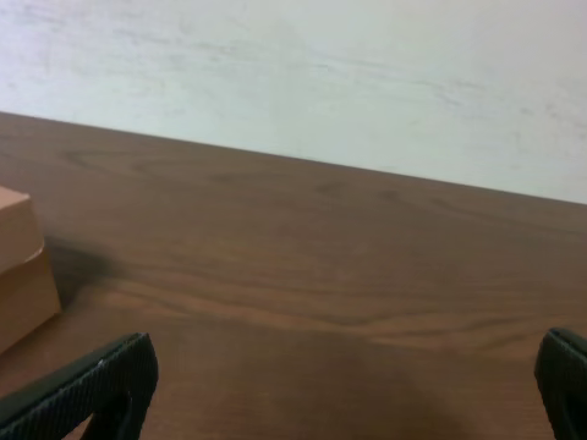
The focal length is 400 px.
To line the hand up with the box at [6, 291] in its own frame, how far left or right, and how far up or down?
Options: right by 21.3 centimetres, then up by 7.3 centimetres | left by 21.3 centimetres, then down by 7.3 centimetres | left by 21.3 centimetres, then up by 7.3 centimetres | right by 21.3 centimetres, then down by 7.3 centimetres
left by 21.3 centimetres, then down by 7.3 centimetres
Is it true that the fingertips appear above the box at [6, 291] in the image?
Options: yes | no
no
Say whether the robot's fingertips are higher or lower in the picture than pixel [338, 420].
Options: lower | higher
higher
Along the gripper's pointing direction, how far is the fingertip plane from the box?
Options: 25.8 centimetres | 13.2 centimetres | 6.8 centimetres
13.2 centimetres
